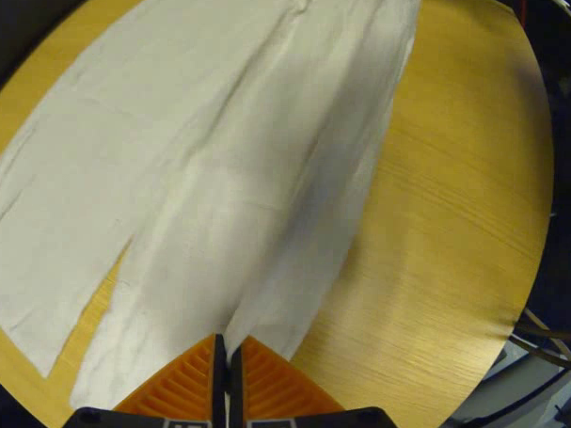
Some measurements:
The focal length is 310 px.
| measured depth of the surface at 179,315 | 18 centimetres. |
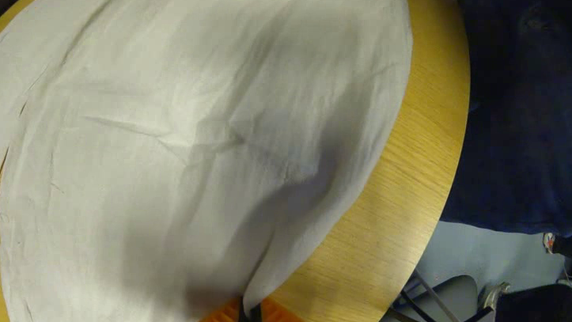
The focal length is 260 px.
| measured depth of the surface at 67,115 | 12 centimetres. |
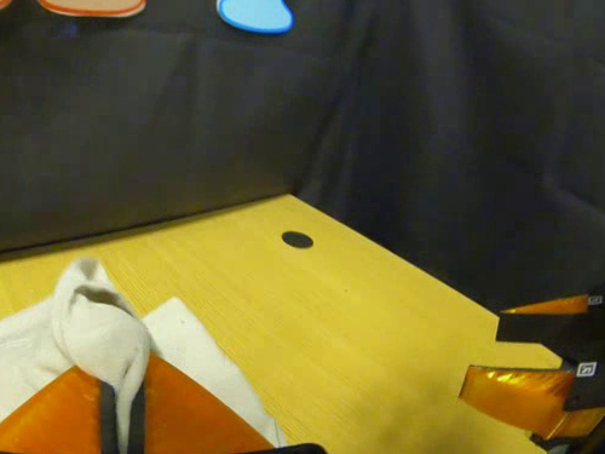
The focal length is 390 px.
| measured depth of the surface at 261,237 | 62 centimetres. |
